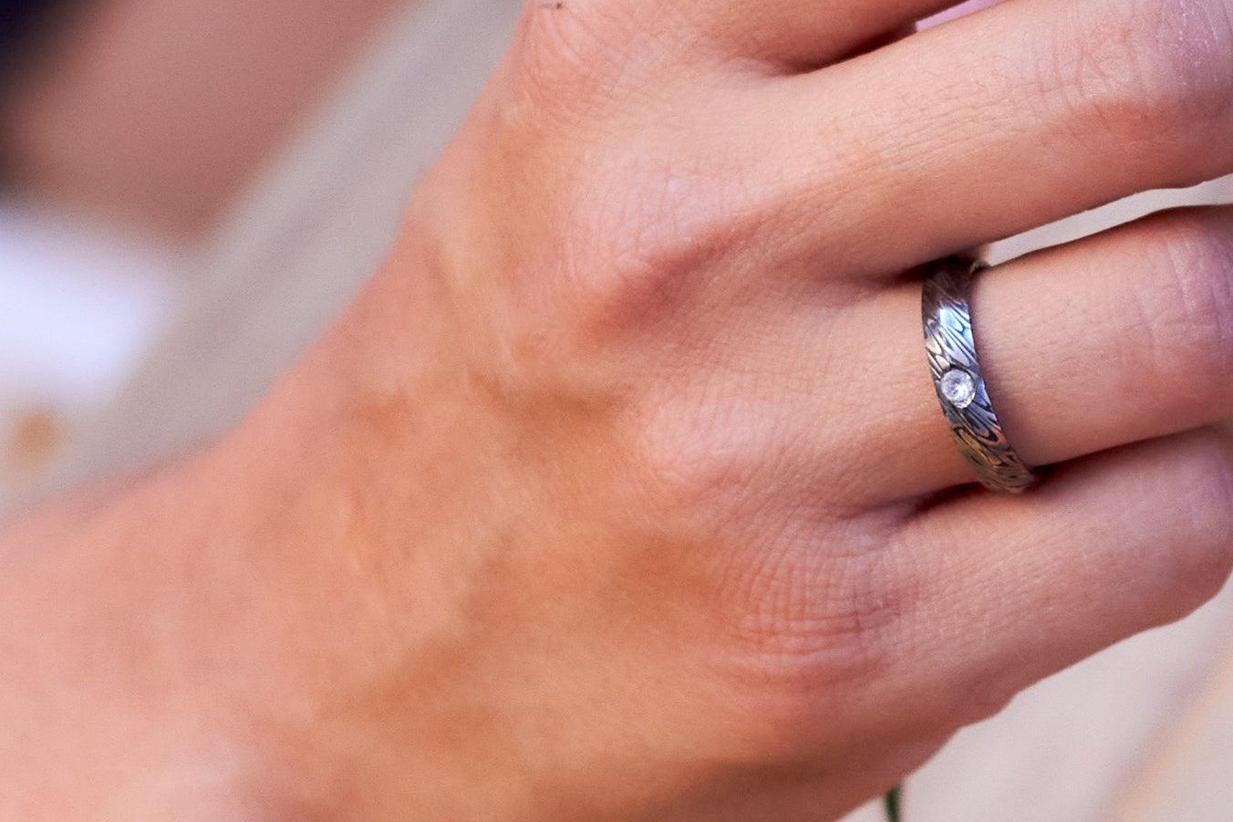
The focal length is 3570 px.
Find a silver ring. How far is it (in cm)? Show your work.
Position in the image: (966, 377)
Opposite edges: (934, 265), (999, 491)
Size in pixels = sqrt((999 - 934)^2 + (491 - 265)^2) = 235 px
True size: about 1.9 cm
Distance = focal length * true size / size in pixels = 3570 * 1.9 / 235 = 28.9 cm
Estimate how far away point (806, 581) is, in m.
0.297
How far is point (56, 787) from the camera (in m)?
0.356
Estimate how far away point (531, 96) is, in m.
0.302
